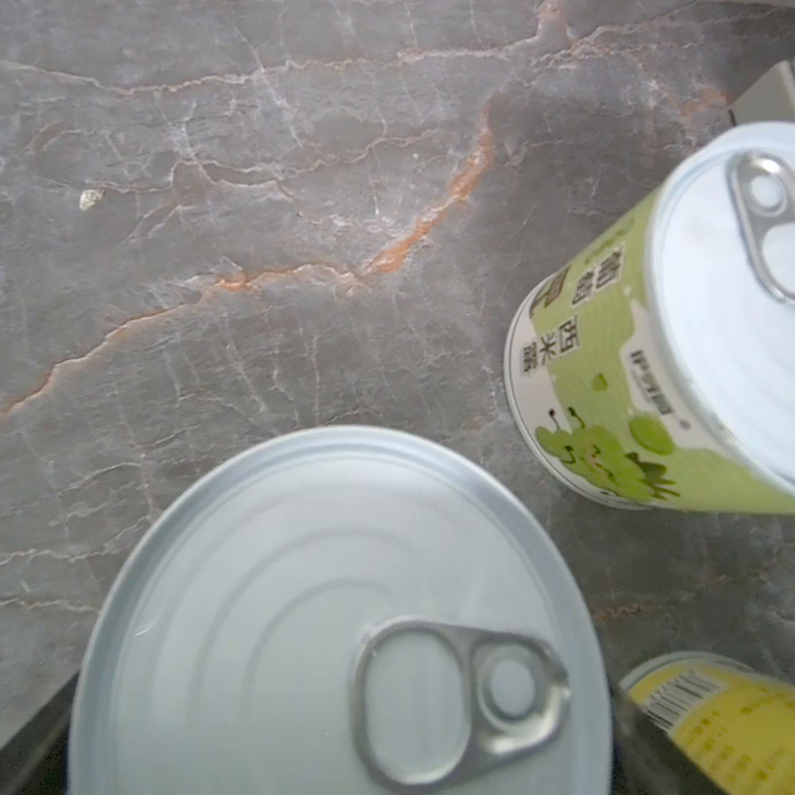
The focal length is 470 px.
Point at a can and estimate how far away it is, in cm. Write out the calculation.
Position in the image: (746, 359)
Edges: (744, 511), (760, 124)
Size in pixels = sqrt((760 - 744)^2 + (511 - 124)^2) = 387 px
Real size ≈ 7.5 cm
Depth = focal length * real size / size in pixels = 470 * 7.5 / 387 = 9.1 cm
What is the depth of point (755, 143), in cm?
9.8
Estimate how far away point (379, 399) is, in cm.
14.0
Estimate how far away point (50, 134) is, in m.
0.150
